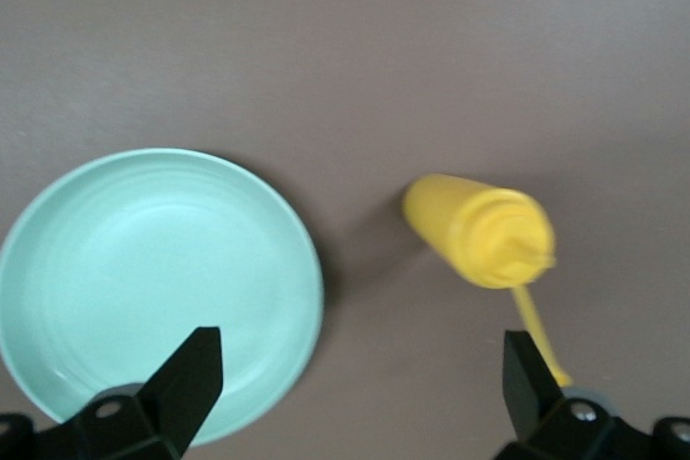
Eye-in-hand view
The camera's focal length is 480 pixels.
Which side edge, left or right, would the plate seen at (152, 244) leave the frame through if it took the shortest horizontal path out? left
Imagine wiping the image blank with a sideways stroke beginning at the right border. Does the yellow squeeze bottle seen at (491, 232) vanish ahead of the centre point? yes
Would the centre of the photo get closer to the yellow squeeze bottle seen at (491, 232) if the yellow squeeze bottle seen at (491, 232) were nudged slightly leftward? yes
